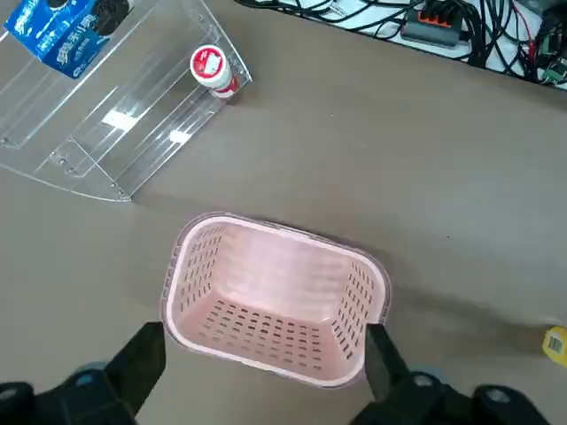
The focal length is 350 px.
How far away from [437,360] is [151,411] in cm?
55.9

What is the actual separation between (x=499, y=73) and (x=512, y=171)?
0.174m

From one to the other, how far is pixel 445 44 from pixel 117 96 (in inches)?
22.92

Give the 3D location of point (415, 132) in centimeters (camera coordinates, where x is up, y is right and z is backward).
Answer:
(15.1, 23.2, -60.8)

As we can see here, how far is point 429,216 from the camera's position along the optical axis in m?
0.619

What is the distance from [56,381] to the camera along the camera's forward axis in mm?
666

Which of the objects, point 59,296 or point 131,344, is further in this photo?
point 59,296

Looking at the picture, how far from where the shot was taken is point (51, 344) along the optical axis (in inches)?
26.01

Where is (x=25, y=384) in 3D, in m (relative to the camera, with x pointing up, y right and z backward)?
(-0.047, -0.073, -0.097)

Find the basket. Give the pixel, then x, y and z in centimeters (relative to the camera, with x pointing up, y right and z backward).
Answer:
(205, 240), at (-3.6, -12.3, -53.8)

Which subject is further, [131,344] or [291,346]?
[291,346]

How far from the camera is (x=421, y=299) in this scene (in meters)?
0.632

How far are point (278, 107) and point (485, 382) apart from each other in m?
0.640

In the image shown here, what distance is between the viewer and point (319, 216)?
2.053ft

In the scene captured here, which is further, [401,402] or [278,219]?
[278,219]

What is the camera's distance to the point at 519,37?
0.587 m

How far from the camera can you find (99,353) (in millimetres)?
660

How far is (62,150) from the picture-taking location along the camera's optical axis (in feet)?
2.053
